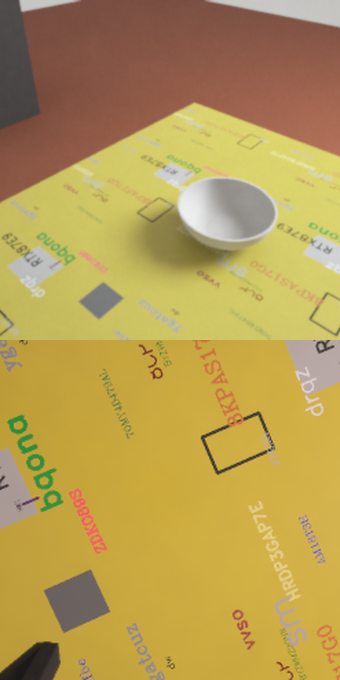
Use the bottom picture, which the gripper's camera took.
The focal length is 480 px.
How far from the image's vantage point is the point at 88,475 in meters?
0.403

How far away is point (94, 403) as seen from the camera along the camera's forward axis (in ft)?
1.298

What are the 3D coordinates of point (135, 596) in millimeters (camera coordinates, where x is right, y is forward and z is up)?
(-29, 416, -73)

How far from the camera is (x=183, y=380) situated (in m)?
0.394

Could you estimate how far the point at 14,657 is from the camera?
42.0 centimetres

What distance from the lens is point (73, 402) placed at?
395 mm

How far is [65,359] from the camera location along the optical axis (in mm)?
391

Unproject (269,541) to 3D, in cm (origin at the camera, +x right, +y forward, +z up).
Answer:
(8.6, 41.2, -2.7)

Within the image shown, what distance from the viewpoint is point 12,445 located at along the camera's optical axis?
0.398 metres

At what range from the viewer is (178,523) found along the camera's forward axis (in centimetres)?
40.9

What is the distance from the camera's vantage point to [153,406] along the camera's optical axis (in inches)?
15.62
